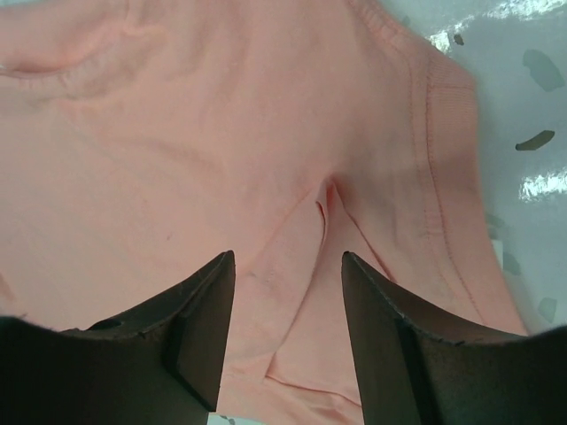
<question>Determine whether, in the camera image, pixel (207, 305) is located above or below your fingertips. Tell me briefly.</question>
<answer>Pixel (207, 305) appears below the fingertips in the camera image.</answer>
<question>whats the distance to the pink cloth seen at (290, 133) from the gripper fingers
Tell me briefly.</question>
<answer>roughly 7.9 centimetres</answer>
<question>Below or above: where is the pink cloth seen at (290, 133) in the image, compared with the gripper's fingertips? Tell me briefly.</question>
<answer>The pink cloth seen at (290, 133) appears above the gripper's fingertips in the image.</answer>
